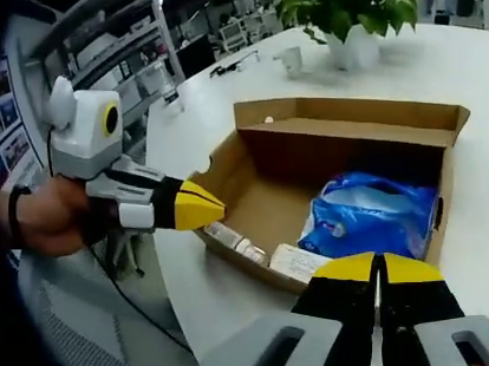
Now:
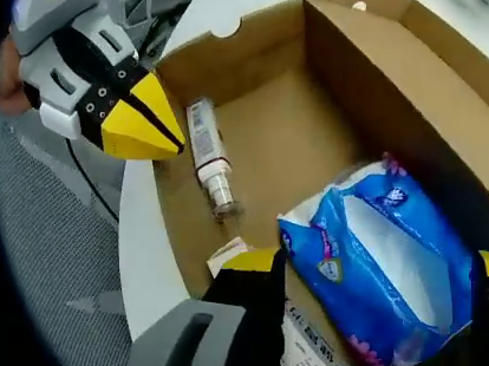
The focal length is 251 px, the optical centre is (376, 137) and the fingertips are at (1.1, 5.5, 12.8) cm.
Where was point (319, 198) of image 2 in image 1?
[312, 214]
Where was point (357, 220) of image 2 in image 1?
[335, 199]
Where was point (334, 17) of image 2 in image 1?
[264, 127]
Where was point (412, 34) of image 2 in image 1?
[310, 119]
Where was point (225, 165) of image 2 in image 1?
[248, 240]
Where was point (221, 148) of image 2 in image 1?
[239, 234]
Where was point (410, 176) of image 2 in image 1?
[349, 172]
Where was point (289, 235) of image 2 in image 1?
[309, 241]
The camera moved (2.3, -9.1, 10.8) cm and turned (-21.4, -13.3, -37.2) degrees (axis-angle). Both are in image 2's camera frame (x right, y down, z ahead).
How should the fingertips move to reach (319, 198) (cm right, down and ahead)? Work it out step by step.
Same point in image 1: (312, 214)
Lens distortion: small
Corrected for the turn = (312, 214) rotated by (21.4, 13.3, 37.2) degrees = (367, 90)
Shift in y = 90 - 198 = -108 px
Pixels from centre = 90 - 137 = -47 px
Depth = (focal length × move down - pixels from centre × move ahead) / shift = (251 × (-9.1) - (-47) × 10.8) / (-108) = (-2284.1 - (-507.6)) / (-108) = -1776.5 / (-108) = 16.4 cm
Right of the camera ≈ -3.9 cm
Down from the camera ≈ 4.2 cm
Offset = (right, down, depth) - fingertips = (-3.9, 4.2, 16.4) - (1.1, 5.5, 12.8) = (-5.0, -1.3, 3.6) cm
Between the fingers? no
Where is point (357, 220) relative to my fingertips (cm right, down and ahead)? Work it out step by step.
Same point in image 1: (335, 199)
Lens distortion: small
Corrected for the turn = (335, 199) rotated by (21.4, 13.3, 37.2) degrees = (392, 91)
Shift in y = 91 - 220 = -129 px
Pixels from centre = 91 - 137 = -46 px
Depth = (focal length × move down - pixels from centre × move ahead) / shift = (251 × (-9.1) - (-46) × 10.8) / (-129) = (-2284.1 - (-496.8)) / (-129) = -1787.3 / (-129) = 13.9 cm
Right of the camera = (x - centre x) × depth / focal length = (357 - 376) × 13.9 / 251 = -1.1 cm
Down from the camera = (y - centre y) × depth / focal length = (220 - 137) × 13.9 / 251 = 4.6 cm
Offset = (right, down, depth) - fingertips = (-1.1, 4.6, 13.9) - (1.1, 5.5, 12.8) = (-2.2, -0.9, 1.1) cm
Between the fingers? maybe
